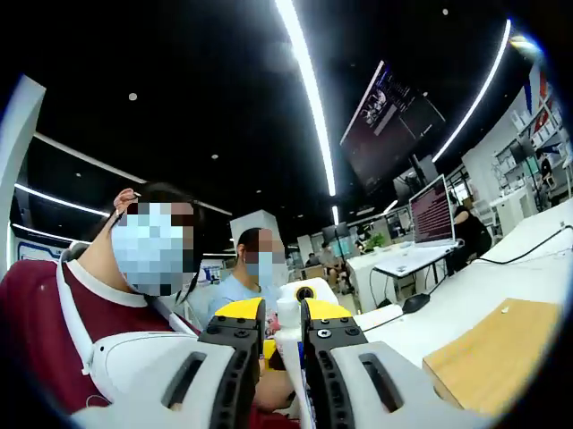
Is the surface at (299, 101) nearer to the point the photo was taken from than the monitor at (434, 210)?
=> No
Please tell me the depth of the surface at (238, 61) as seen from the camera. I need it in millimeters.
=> 1421 millimeters
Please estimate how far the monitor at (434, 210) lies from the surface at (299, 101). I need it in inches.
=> 83.9 inches
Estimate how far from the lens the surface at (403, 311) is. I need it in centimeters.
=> 39.7 centimeters
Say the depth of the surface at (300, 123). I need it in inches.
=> 98.0 inches
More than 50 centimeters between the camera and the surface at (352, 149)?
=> Yes
